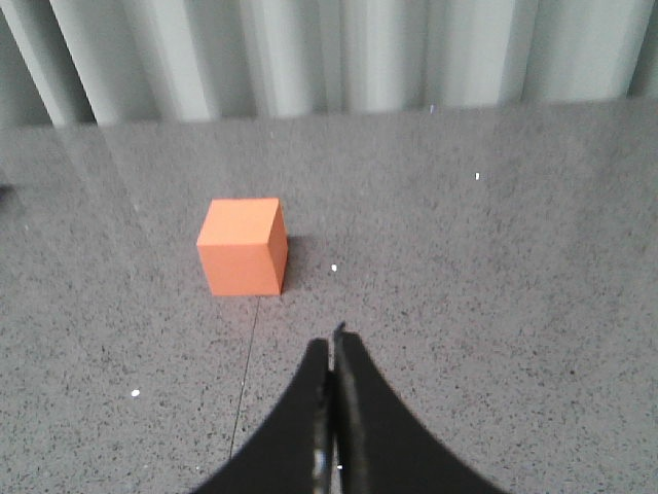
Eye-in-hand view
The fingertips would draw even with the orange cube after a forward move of 28 centimeters.
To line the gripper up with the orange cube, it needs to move 7 centimeters left.
